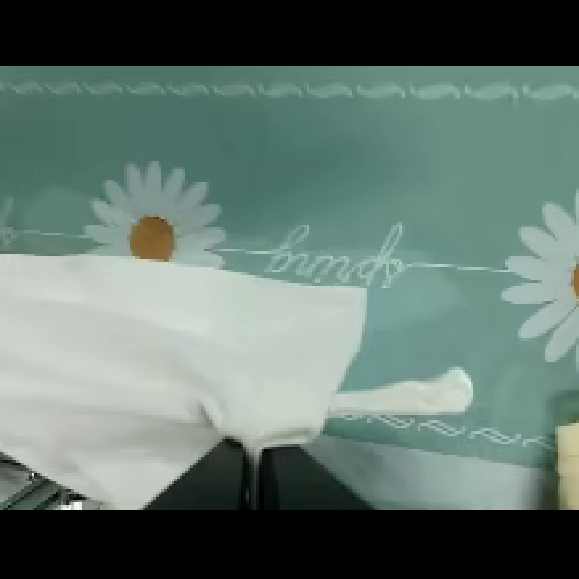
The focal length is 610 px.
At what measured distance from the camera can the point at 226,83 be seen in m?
0.44

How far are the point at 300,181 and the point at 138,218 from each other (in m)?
0.13

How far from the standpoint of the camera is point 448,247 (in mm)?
421

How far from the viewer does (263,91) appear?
437mm

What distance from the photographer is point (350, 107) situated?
0.43m

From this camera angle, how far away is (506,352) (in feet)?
1.38

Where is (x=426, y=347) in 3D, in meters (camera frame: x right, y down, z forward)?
(0.096, 0.041, 0.432)

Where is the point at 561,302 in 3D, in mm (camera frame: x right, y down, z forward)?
(177, 9, 409)

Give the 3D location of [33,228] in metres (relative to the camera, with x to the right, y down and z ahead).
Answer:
(-0.210, -0.050, 0.487)

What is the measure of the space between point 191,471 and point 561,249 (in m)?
0.33

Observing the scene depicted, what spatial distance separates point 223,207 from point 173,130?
0.07 meters

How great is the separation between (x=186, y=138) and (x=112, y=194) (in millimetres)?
74

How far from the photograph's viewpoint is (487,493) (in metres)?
0.44

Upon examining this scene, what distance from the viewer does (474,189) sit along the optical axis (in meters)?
0.41

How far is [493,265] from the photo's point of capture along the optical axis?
0.42 m

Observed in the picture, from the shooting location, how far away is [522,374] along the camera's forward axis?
42.1 cm

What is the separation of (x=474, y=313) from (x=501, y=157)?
0.10 m

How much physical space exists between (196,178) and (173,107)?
0.179ft
